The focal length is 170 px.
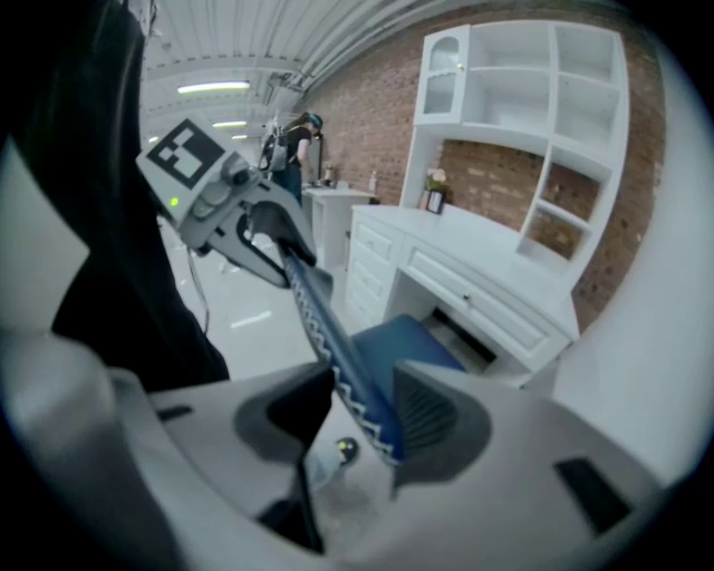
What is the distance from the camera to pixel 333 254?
64.77 inches

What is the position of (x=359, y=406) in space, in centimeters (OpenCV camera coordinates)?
(-0.3, 7.2, 8.2)

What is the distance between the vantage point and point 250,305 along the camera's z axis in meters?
1.15

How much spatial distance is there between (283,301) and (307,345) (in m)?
0.45

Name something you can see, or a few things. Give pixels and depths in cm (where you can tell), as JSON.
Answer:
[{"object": "red brick wall", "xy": [374, 107]}, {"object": "white painted wooden desk", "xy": [490, 261], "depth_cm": 47.2}]

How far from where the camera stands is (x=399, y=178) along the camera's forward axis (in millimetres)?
1311

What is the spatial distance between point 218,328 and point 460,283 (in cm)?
143.1

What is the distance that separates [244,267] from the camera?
142 mm

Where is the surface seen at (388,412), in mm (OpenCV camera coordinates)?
(14, 77, 83)

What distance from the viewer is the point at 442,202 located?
0.99 m

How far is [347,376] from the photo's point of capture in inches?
3.73

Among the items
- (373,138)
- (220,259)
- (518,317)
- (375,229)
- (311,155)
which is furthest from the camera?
(311,155)

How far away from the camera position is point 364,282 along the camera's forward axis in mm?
957

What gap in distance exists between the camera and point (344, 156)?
1832 millimetres

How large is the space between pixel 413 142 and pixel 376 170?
774 millimetres

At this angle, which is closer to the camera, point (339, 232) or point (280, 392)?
point (280, 392)

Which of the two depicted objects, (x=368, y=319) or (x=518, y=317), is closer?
(x=518, y=317)

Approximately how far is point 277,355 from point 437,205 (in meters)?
1.38
